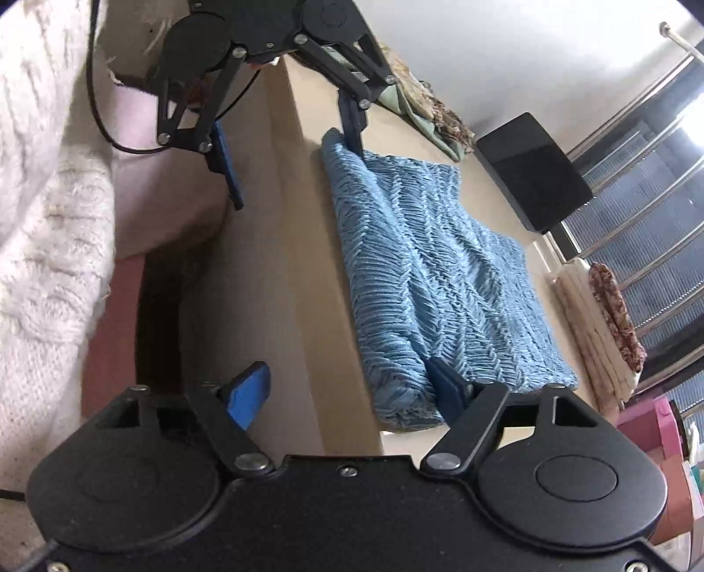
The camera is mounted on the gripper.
Query: The spot at pixel (x=405, y=218) vs the spot at pixel (x=446, y=557), which is nearer the lens?
Result: spot at pixel (x=446, y=557)
Query: What's the distance between the spot at pixel (x=286, y=308) and the spot at pixel (x=335, y=323), in cm? Leave out the unit.
Result: 4.4
Query: For the spot at pixel (x=421, y=428) and the spot at pixel (x=286, y=308), whose distance to the camera is larger?
Result: spot at pixel (x=286, y=308)
Query: Camera distance of the spot at pixel (x=335, y=323), in cm? Leave out the unit.
Result: 16.0
Query: The spot at pixel (x=397, y=136) is further than the spot at pixel (x=197, y=42) by how much, in cm? Leave out the unit.
Result: 22.5
Query: How far is it from the spot at pixel (x=446, y=557) over to the spot at pixel (x=397, y=136), in cm? Leave out the unit.
Result: 40.0
